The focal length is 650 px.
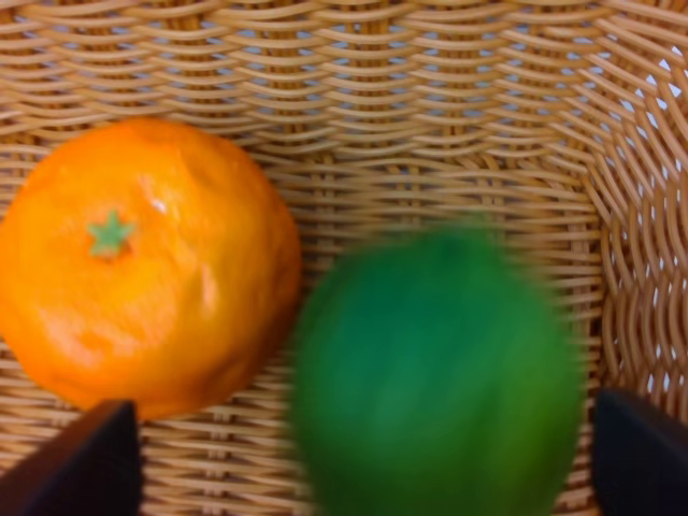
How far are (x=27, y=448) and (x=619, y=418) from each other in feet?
0.56

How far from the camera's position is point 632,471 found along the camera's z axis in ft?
0.35

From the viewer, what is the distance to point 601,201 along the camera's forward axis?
207 mm

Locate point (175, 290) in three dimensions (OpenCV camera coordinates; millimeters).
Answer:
(-38, 7, 146)

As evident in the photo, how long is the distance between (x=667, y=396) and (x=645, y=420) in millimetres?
80

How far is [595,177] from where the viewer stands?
205 millimetres

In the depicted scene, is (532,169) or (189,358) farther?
(532,169)

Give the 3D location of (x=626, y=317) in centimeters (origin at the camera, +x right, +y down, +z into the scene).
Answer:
(8.4, 1.8, 19.7)

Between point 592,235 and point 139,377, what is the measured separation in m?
0.14

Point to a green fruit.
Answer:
(435, 376)

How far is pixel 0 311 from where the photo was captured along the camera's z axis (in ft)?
0.51

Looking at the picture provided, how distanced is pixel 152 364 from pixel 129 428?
0.03 metres

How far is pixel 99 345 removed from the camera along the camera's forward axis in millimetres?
146

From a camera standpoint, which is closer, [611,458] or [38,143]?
[611,458]

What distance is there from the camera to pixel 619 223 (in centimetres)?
20.1

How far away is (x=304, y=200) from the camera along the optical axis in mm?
212

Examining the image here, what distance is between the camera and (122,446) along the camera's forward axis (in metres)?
0.12

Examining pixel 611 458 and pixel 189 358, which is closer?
pixel 611 458
